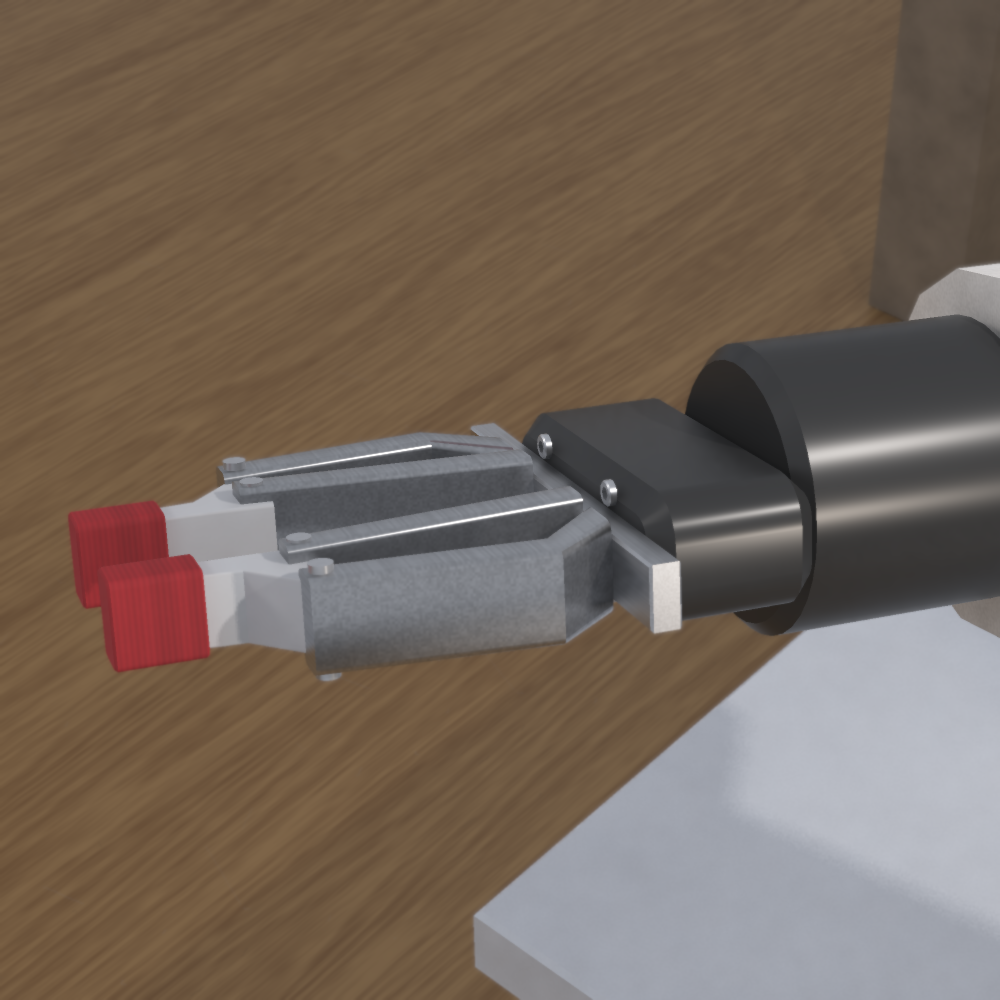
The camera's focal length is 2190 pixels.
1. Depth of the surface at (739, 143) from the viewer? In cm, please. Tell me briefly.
233 cm or so.
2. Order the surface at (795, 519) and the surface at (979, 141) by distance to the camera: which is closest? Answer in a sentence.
The surface at (795, 519) is closer.
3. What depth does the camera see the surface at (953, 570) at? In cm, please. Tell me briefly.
42 cm from the camera.
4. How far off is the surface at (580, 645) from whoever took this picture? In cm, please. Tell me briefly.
Somewhere near 173 cm.
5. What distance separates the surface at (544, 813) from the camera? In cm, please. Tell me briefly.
159 cm or so.
